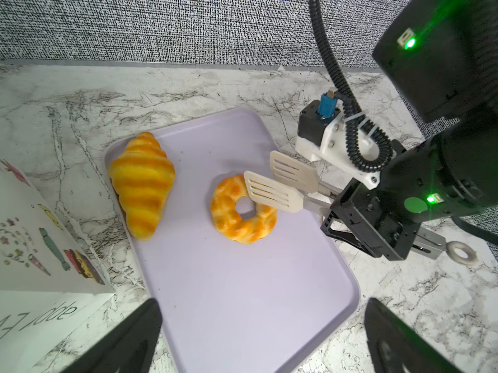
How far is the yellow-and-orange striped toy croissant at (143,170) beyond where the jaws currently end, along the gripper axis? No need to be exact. 19 centimetres
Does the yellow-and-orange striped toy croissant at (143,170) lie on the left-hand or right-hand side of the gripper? left
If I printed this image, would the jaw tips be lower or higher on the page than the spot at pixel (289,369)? higher
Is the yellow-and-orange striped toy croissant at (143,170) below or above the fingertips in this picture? above
